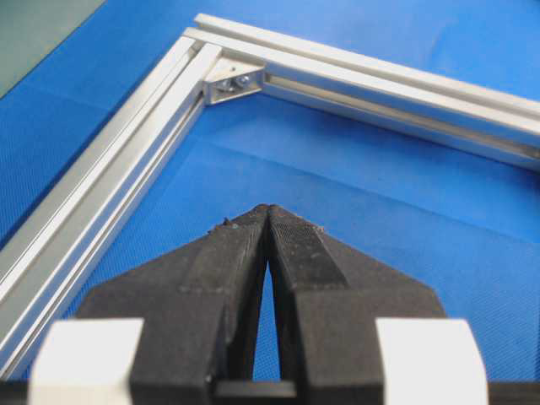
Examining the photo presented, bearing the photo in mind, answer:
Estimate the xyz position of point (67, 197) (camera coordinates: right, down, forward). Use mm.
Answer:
(-93, -1, 259)

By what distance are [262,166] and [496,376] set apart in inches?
6.24

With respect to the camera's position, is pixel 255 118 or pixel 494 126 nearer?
pixel 494 126

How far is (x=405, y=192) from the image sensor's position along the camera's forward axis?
299 mm

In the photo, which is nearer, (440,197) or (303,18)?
(440,197)

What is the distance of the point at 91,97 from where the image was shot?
13.37 inches

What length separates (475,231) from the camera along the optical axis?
0.284m

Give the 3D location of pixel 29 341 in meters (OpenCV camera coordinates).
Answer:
(-0.101, 0.062, 0.233)

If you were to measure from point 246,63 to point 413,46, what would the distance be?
13.5 cm

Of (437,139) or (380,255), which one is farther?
(437,139)

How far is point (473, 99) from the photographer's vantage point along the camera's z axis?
12.03 inches

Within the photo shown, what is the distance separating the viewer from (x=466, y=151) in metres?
0.317

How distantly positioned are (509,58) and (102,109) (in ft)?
0.932

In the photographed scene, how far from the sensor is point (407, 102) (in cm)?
30.7

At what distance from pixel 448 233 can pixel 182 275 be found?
22.7 cm

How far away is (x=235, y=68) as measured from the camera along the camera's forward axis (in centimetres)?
32.5

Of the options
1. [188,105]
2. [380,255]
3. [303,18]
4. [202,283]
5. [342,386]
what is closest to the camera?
[342,386]

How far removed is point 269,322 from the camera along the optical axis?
244 millimetres

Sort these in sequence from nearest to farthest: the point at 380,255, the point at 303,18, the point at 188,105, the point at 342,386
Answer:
the point at 342,386, the point at 380,255, the point at 188,105, the point at 303,18

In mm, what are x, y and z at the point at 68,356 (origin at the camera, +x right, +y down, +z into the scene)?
(-23, 19, 64)

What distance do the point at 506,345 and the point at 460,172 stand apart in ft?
0.346

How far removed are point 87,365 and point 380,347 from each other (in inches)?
1.37

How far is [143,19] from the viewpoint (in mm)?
396
